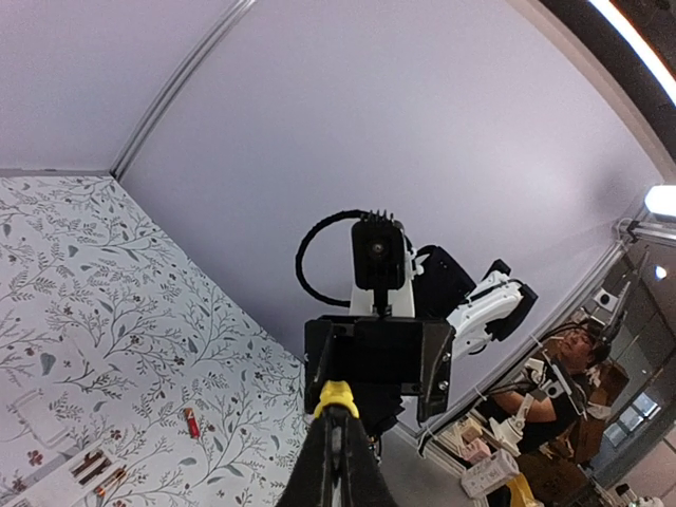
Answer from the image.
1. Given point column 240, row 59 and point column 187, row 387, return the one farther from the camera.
point column 240, row 59
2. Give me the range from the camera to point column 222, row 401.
around 48.7 centimeters
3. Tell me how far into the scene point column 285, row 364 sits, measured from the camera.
around 69.3 centimeters
